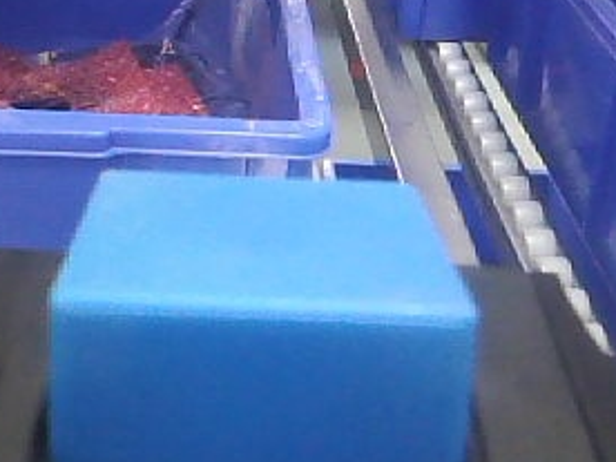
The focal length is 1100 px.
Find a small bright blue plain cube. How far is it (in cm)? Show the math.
Location: (260, 407)
Edge pixels: (53, 418), (465, 430)
Size in the image = sqrt((465 - 53)**2 + (430 - 418)**2) = 412 px
Actual size ~ 3.3 cm
Distance = focal length * actual size / size in the image = 1100 * 3.3 / 412 = 8.8 cm
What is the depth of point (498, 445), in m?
0.090
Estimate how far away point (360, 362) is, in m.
0.086
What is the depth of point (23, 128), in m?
0.556
